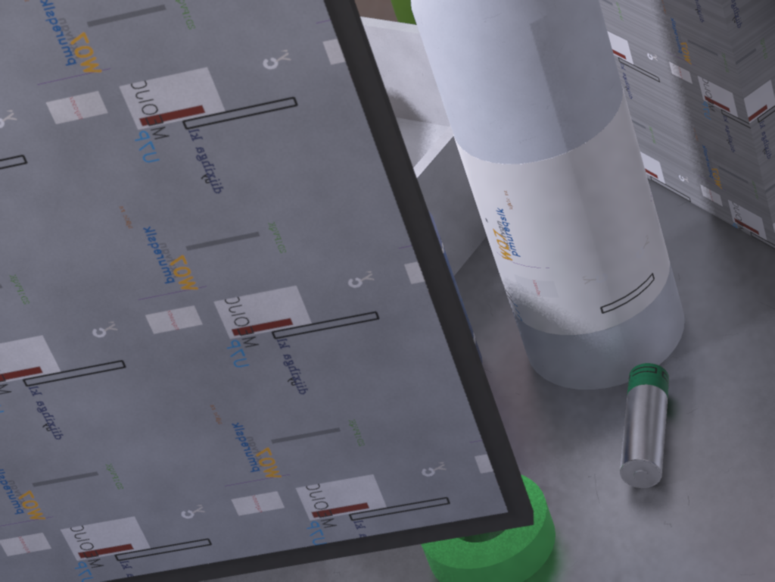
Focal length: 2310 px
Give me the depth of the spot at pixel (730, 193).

127.3 cm

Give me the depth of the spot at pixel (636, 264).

118.5 cm

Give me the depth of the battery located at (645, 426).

116.4 cm

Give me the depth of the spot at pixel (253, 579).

119.1 cm

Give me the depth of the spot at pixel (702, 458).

116.5 cm

